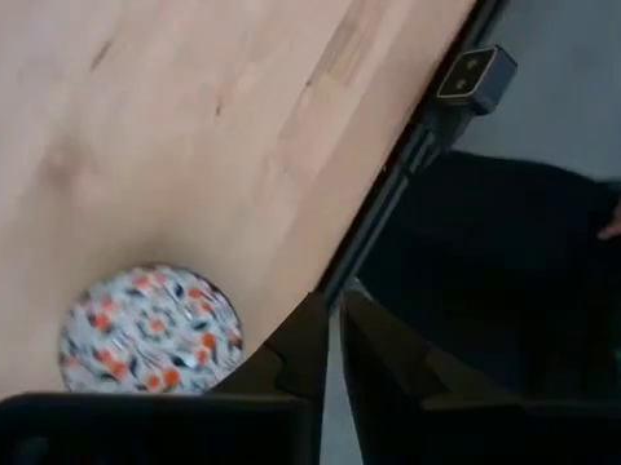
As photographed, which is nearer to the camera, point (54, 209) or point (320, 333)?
point (320, 333)

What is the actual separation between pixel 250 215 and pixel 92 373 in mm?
167

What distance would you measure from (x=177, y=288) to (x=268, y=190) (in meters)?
0.11

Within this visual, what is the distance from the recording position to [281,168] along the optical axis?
0.35 m

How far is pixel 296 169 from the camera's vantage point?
0.35 meters

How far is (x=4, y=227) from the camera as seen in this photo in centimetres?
28.4

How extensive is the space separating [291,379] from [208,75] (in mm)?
299

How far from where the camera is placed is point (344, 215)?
0.37m

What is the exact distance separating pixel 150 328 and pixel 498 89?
31.3 centimetres

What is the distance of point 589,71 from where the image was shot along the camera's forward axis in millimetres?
1225

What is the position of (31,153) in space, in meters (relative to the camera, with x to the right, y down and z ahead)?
(-0.198, -0.056, 0.282)

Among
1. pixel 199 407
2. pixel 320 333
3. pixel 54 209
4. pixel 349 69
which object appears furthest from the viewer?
pixel 349 69

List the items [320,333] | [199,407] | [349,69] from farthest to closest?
[349,69], [320,333], [199,407]

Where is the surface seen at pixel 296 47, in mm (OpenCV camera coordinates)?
(-11, -146, 331)

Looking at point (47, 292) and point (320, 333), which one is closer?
point (320, 333)

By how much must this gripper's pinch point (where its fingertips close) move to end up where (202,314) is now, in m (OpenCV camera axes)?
(-0.085, 0.042, 0.203)

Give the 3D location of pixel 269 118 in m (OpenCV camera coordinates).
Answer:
(-0.033, -0.092, 0.336)

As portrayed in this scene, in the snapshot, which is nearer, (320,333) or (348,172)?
(320,333)

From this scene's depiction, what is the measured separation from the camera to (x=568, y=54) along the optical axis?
1.19 m

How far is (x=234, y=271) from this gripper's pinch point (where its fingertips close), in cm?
25.1

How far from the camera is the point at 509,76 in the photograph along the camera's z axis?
32.2cm

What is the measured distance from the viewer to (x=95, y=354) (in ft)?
0.93

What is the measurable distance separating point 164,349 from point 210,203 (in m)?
0.12

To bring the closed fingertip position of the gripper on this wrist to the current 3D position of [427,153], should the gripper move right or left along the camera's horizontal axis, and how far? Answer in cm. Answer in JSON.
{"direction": "right", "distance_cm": 9.8}

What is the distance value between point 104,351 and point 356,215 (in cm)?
23.0

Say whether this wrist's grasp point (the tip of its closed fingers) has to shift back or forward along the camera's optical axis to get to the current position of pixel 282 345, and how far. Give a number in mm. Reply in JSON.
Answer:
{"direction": "back", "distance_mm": 37}

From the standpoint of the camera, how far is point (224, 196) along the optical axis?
336 mm
